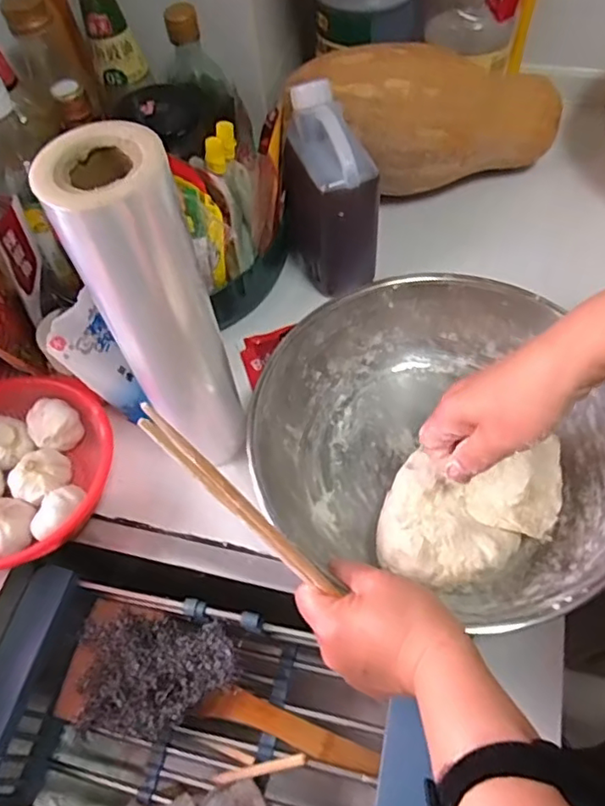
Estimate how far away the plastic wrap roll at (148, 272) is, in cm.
42.5
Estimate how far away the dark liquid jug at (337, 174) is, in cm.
57.7
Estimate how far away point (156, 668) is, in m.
0.486
